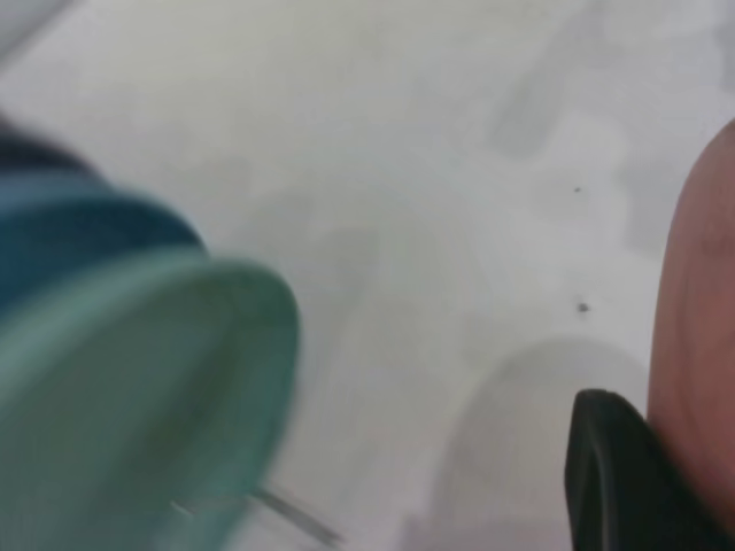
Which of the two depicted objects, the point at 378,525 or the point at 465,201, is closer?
the point at 378,525

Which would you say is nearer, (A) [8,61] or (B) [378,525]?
(B) [378,525]

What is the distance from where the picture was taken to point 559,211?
1.213 feet

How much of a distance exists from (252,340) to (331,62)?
0.21 m

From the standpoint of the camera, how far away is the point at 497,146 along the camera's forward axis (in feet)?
1.26

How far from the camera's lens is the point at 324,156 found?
379mm

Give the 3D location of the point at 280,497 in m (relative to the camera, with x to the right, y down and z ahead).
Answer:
(-0.042, 0.095, 0.313)

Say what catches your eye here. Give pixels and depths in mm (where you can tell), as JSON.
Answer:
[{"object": "teal-green plate", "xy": [139, 401]}, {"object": "plate rack", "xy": [294, 515], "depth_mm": 311}]

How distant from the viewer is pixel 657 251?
36.2 cm

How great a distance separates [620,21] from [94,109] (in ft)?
1.00

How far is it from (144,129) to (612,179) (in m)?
0.25

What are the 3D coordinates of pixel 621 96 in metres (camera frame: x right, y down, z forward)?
(0.138, -0.105, 0.398)

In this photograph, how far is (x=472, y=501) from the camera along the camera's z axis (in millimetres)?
314

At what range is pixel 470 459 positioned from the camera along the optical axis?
1.053 feet

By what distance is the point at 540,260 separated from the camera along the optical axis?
1.177 feet

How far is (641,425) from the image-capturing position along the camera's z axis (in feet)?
0.37

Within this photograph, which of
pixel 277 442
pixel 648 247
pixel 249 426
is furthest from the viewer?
pixel 648 247
